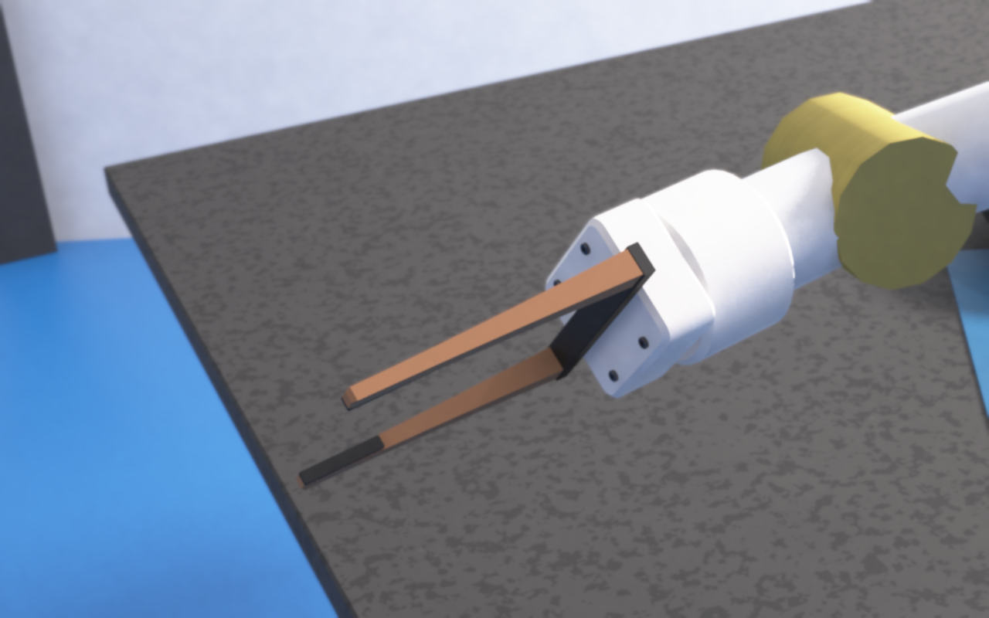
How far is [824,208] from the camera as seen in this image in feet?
2.329

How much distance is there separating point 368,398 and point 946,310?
605mm

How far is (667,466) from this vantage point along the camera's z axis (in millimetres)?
964

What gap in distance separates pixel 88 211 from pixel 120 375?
0.790 meters

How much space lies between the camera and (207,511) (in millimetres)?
2803

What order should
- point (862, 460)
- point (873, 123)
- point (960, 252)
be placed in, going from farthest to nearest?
point (960, 252) > point (862, 460) > point (873, 123)

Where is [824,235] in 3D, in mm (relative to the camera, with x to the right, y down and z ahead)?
(134, -30, 710)

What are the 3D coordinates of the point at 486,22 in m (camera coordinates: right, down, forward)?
(-0.017, -0.602, 3.677)

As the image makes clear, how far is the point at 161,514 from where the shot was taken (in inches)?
110.57

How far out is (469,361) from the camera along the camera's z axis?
111.6 cm

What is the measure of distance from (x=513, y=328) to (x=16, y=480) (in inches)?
98.88

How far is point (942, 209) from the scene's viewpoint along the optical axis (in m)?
0.724

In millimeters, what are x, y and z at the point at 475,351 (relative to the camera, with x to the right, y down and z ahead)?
(-7, 15, 617)

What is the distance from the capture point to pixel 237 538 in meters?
2.714

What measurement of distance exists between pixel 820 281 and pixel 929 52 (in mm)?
523

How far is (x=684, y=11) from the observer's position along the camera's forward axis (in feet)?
11.836

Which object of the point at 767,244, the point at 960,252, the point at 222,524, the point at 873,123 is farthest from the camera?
the point at 222,524

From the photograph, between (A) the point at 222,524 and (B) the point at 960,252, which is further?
(A) the point at 222,524

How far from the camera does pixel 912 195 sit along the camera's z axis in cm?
71.7

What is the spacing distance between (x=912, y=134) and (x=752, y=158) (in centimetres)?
69.2

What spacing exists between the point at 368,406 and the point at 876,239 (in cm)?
43.3
